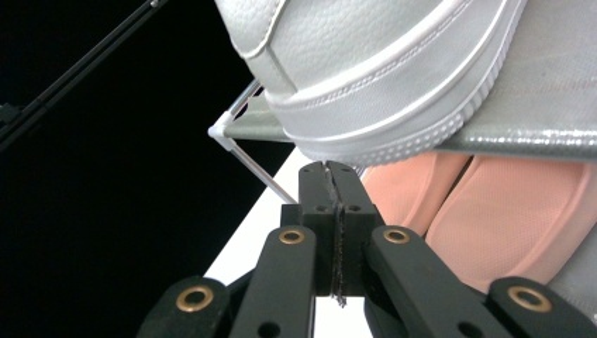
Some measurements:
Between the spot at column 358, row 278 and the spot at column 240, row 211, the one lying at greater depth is the spot at column 240, row 211.
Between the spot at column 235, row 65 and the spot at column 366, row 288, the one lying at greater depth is the spot at column 235, row 65.
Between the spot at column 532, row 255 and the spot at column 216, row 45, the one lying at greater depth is the spot at column 216, row 45.
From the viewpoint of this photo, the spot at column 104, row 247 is 99.8 cm away.
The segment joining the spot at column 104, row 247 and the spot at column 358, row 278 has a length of 114.7 cm.
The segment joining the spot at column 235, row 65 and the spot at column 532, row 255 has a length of 110.8 cm.
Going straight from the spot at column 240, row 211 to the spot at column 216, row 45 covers 64.3 cm.
